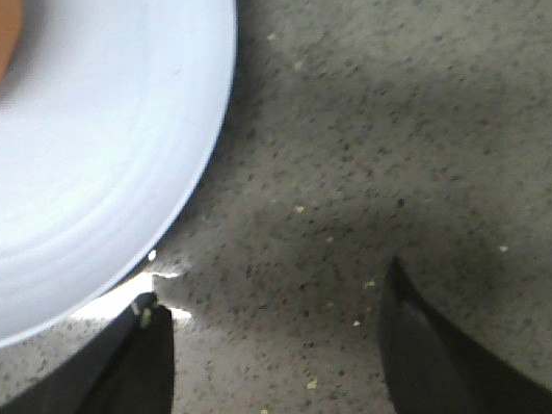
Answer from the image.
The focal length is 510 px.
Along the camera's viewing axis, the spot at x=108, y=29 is 8.4in out.
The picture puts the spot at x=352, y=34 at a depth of 8.7in.
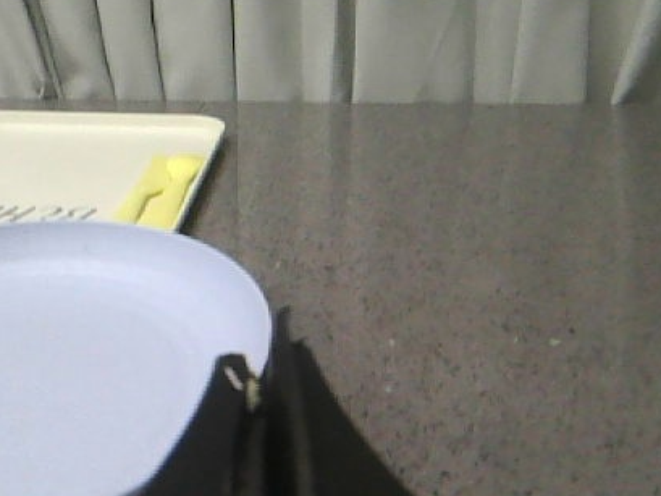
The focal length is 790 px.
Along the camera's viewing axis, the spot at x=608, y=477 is 11.7in out.
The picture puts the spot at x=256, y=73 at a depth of 29.8in.
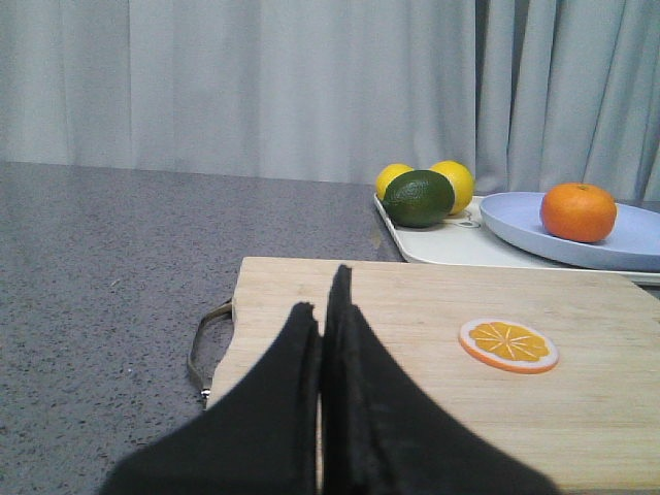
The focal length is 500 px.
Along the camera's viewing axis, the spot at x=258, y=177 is 30.6in out.
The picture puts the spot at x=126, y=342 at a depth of 12.2in.
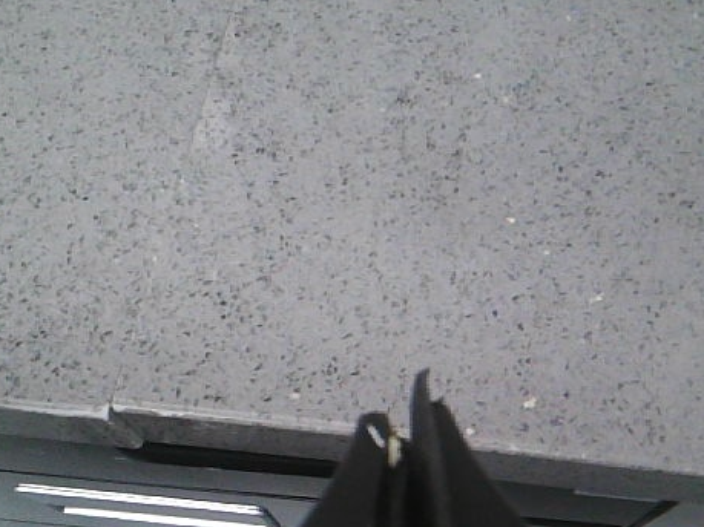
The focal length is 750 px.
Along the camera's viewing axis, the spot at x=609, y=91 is 12.3in out.
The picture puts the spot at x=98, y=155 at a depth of 12.2in.
